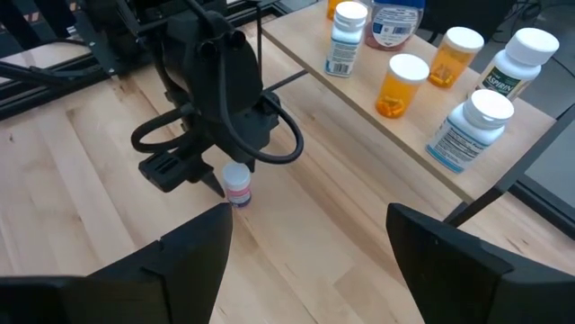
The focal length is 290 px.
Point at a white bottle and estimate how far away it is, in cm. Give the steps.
Pixel: (472, 129)
Opposite edges: (453, 111), (488, 146)
Size in pixels = √((488 - 453)² + (146 - 111)²) = 49 px
Physical size ≈ 4.7 cm
Depth = focal length × physical size / size in pixels = 290 × 4.7 / 49 = 27.8 cm
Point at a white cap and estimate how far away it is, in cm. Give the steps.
Pixel: (532, 48)
Opposite edges: (515, 35), (550, 58)
Size in pixels = √((550 - 515)² + (58 - 35)²) = 42 px
Physical size ≈ 4.3 cm
Depth = focal length × physical size / size in pixels = 290 × 4.3 / 42 = 29.7 cm
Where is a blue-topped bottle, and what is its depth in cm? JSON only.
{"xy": [396, 18], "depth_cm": 40.2}
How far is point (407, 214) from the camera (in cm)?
9.3
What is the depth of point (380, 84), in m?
0.407
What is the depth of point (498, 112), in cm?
26.8
